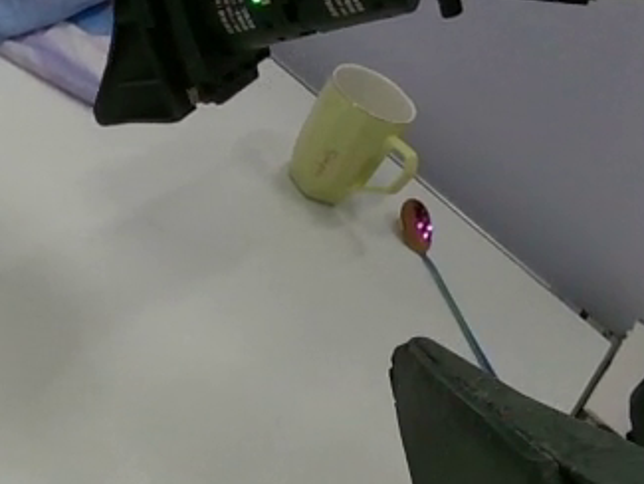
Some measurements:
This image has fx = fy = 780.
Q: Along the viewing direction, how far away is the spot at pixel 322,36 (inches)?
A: 36.5 in, roughly.
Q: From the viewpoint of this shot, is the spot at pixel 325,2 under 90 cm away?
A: yes
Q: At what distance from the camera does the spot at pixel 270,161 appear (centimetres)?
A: The depth is 75.1 cm.
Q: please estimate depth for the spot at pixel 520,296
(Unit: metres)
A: Somewhere near 0.791 m.
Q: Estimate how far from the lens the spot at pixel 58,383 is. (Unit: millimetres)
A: Around 460 mm.
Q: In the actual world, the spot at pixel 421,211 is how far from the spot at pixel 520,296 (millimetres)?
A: Straight line: 130 mm.
